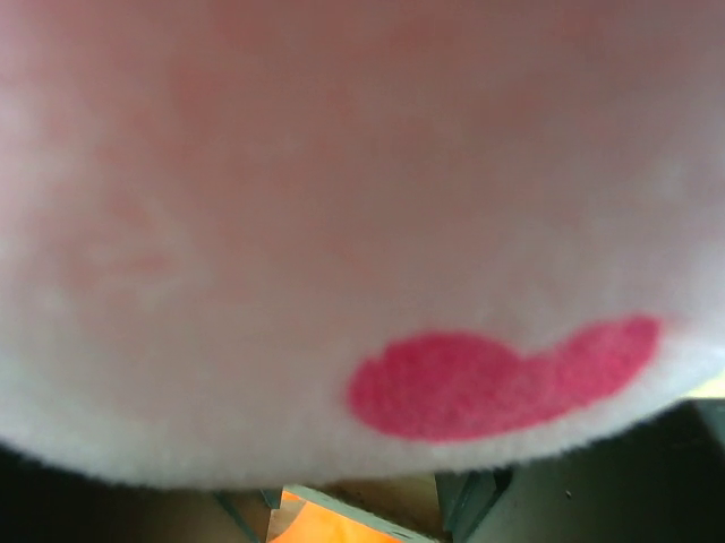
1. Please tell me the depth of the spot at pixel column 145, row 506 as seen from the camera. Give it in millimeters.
54 mm from the camera.
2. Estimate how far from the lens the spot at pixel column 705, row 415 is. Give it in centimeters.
I'd estimate 3.2 cm.
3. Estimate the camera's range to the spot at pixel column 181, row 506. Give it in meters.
Its depth is about 0.062 m.
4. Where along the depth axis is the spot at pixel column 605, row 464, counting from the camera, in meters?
I'd estimate 0.044 m.
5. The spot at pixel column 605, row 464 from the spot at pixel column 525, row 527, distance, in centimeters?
It's about 2.6 cm.
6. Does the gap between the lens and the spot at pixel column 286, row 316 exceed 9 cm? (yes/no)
no
